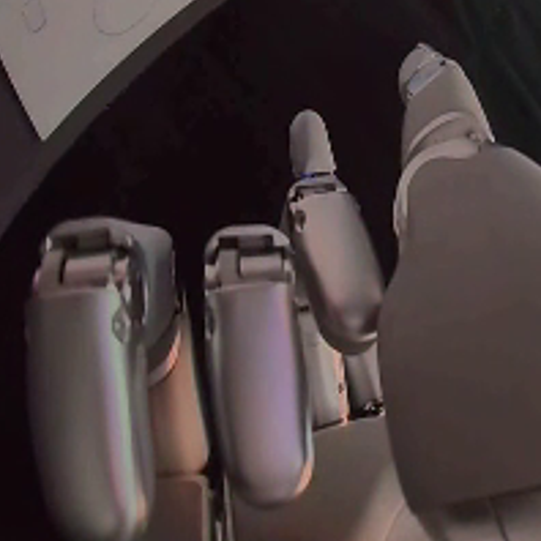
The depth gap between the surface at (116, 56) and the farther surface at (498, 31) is 21.6 inches.
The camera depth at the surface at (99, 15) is 8.5 inches.
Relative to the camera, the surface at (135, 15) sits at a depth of 9.7 inches.
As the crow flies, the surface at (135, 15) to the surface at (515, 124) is 35.3 inches.
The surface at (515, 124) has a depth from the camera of 29.9 inches.
